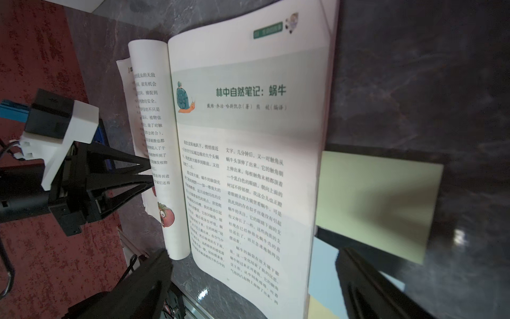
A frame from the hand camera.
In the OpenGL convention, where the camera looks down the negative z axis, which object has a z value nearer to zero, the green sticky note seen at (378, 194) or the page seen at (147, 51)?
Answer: the green sticky note
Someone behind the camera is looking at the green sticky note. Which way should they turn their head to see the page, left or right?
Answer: left
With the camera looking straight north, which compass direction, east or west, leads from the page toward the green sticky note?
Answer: east
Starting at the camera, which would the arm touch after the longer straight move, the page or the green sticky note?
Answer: the page
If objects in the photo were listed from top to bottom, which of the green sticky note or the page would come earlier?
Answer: the page
